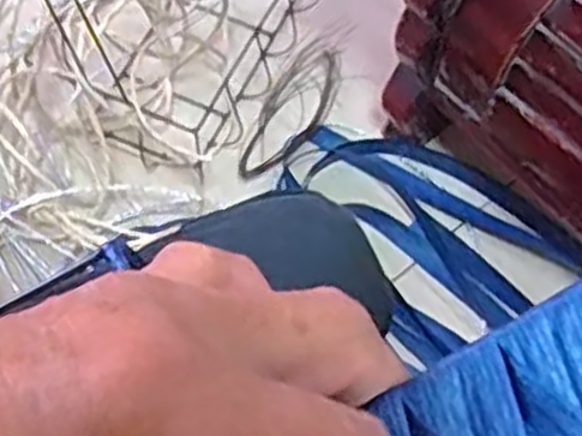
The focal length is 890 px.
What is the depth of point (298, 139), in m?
1.000
